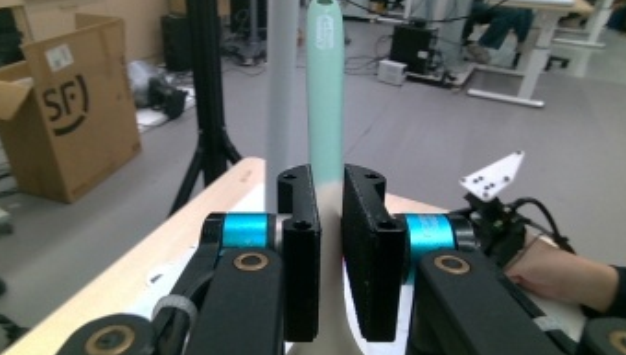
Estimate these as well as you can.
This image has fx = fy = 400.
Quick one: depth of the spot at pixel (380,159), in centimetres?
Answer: 219
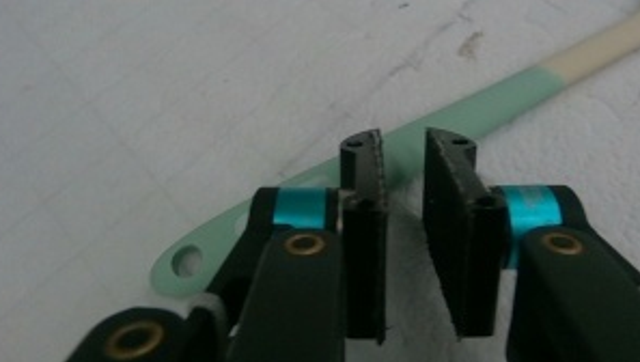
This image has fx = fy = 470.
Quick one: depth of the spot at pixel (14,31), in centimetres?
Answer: 16
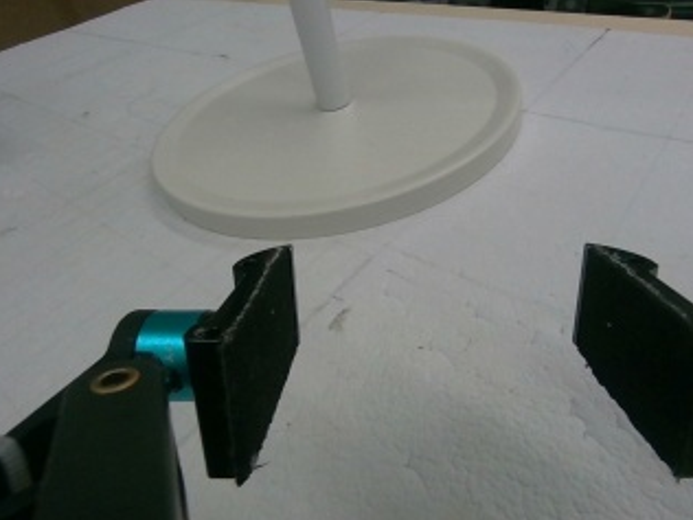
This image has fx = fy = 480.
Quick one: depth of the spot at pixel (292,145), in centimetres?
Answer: 25
